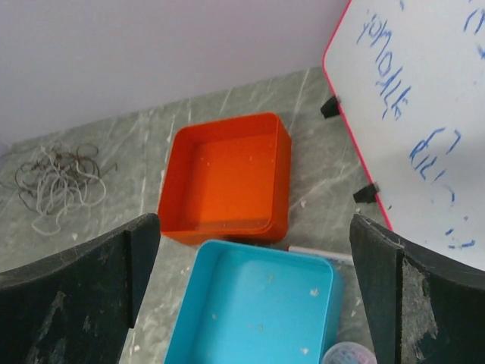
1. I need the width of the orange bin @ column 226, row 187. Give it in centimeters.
19.5 centimeters
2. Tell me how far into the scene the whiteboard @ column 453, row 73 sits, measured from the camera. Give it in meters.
0.299 meters
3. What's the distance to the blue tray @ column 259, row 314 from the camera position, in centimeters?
42.5 centimeters
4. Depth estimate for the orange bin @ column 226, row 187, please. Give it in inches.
20.8 inches
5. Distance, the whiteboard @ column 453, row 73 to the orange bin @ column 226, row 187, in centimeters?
34.6 centimeters
